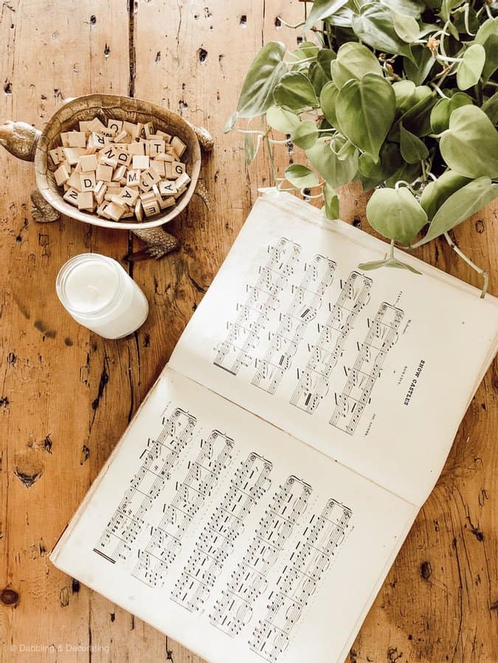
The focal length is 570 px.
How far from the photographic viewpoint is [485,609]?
0.85 meters

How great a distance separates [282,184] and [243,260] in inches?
5.6

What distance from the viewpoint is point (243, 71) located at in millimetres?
949

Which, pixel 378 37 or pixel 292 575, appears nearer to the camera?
pixel 378 37

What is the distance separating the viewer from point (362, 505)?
832 mm

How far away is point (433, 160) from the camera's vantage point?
25.8 inches

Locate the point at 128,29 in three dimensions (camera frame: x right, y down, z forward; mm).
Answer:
(-205, -517, 968)

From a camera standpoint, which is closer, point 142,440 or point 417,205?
point 417,205

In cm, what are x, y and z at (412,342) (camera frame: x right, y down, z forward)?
(25, 2, 86)

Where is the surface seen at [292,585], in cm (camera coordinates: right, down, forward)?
(6, 37, 83)

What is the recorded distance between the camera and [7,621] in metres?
0.88

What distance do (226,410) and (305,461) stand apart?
14cm

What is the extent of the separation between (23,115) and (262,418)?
25.5 inches

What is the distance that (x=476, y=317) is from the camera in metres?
0.85

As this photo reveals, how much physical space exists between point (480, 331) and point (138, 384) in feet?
1.74

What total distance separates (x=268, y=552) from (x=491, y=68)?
0.68m

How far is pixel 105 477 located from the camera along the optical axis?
33.5 inches

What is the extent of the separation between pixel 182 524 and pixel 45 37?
2.76ft

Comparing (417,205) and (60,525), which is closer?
(417,205)

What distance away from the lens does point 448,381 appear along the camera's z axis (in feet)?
2.77

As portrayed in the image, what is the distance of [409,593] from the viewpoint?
33.6 inches
